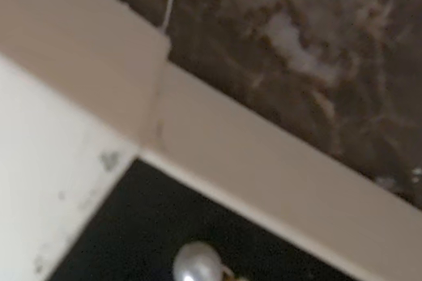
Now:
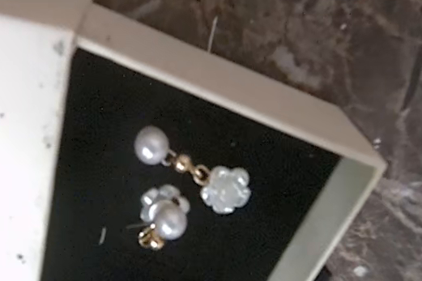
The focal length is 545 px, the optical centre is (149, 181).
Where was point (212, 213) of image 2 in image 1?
moved
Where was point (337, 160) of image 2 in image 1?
moved
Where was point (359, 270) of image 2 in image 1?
out of view
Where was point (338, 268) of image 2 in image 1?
out of view
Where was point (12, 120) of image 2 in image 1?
moved
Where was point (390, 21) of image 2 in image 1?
out of view
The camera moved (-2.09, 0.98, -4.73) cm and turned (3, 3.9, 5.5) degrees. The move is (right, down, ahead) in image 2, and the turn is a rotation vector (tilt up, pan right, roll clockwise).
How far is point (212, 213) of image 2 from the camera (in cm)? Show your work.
Same point in image 1: it moved, so can't triangulate
Estimated depth: about 14.1 cm
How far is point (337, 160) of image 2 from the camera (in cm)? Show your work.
Same point in image 1: it moved, so can't triangulate
Estimated depth: about 13.6 cm
